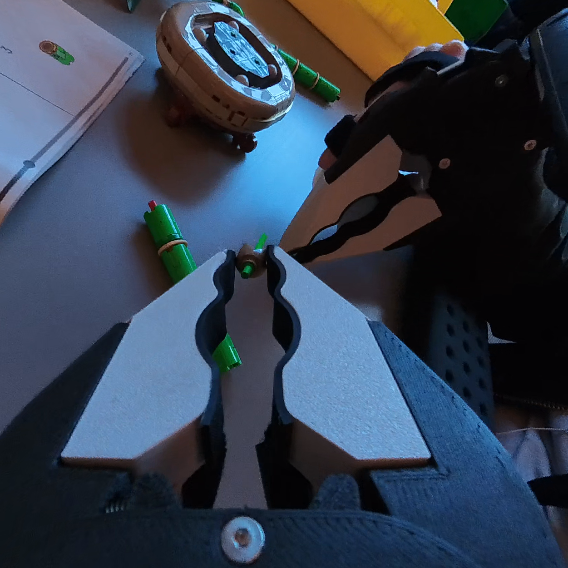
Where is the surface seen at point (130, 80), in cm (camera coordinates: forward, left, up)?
(25.2, 11.0, 14.5)

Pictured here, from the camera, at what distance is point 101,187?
20.3 cm

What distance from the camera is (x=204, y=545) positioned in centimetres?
4.9

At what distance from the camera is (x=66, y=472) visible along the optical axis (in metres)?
0.059

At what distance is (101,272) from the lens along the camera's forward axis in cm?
18.3

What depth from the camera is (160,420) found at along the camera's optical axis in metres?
0.069

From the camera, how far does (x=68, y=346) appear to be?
15.9 centimetres

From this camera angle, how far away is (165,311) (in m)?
0.097

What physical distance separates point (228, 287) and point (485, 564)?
92mm

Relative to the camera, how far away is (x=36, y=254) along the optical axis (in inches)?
6.57

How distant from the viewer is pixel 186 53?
0.218m

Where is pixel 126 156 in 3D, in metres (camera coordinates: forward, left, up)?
(0.222, 0.100, 0.080)

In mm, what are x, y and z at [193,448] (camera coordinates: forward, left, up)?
(69, 18, -32)
